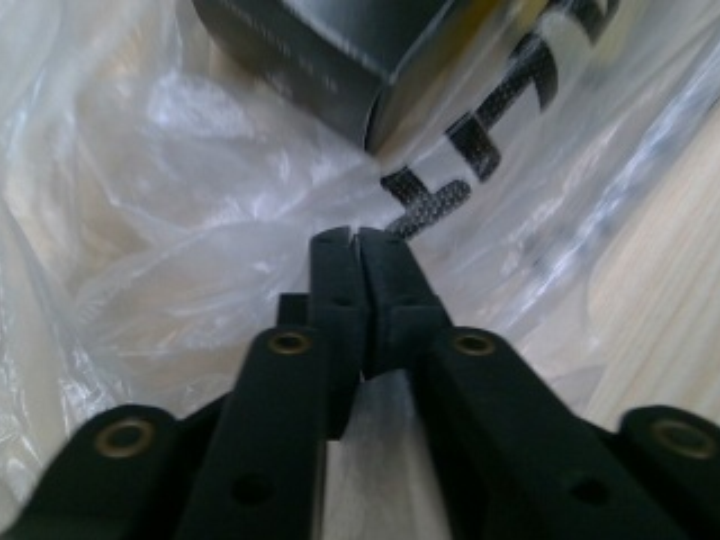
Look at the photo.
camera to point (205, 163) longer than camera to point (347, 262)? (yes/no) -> yes
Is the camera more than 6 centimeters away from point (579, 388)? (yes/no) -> yes
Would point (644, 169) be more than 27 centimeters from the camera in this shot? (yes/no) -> no
